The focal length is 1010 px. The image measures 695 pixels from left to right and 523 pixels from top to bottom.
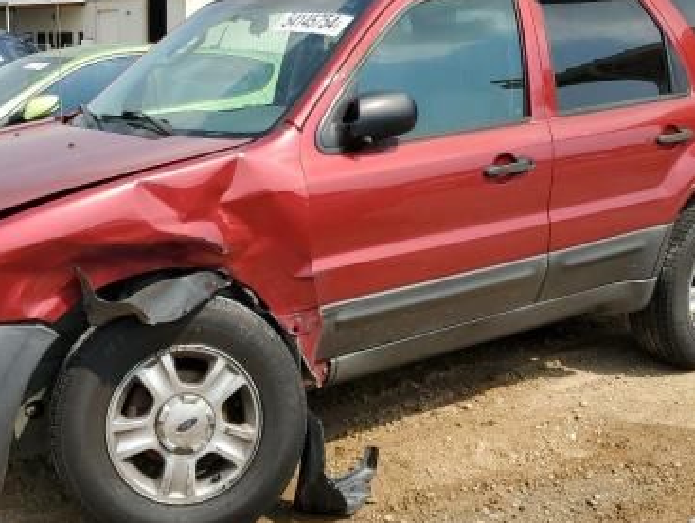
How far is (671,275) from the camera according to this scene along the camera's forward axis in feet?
15.5

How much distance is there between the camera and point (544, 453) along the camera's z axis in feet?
13.3

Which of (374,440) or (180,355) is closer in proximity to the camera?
(180,355)

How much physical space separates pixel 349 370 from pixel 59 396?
113 cm

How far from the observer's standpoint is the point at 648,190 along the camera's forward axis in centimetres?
454

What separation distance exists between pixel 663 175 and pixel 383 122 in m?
1.70

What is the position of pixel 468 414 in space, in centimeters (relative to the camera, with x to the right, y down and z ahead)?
(52, 65, 439)

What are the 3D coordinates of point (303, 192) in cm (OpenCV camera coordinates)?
(-15, -23, 341)

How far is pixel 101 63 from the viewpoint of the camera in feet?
25.2

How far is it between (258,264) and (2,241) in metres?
0.85

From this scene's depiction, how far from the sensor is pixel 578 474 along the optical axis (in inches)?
153

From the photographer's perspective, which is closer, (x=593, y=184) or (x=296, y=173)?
(x=296, y=173)

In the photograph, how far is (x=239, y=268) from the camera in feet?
10.8

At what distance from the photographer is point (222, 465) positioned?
10.7ft

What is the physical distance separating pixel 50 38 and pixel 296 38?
3093 centimetres

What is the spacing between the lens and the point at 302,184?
11.2ft

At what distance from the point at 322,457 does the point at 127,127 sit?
1.44 metres

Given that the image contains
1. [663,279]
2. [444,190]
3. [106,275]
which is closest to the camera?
[106,275]

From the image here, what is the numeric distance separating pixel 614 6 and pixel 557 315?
1.37 meters

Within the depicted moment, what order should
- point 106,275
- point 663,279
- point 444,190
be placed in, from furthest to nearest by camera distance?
point 663,279 > point 444,190 > point 106,275

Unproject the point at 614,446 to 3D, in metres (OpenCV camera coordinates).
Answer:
(1.06, 0.74, 4.13)

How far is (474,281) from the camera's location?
13.0ft

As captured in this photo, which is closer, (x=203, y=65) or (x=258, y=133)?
(x=258, y=133)
